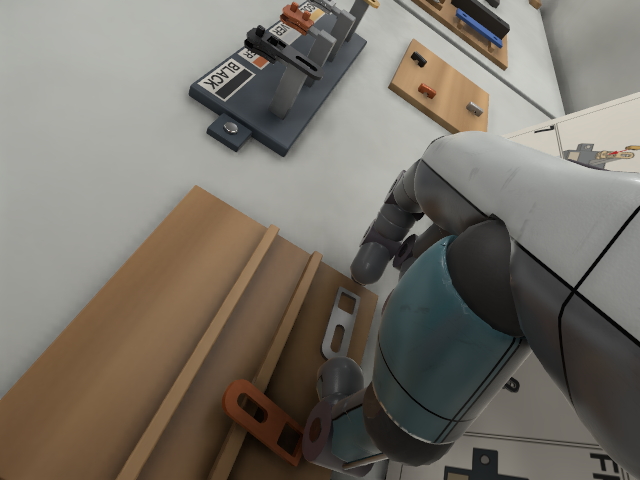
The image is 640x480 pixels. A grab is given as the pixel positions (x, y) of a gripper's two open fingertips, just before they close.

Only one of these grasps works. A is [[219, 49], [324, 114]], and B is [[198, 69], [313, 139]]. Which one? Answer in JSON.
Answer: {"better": "A", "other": "misses"}

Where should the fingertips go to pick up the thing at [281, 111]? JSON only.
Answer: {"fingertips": [[263, 96], [282, 72]]}

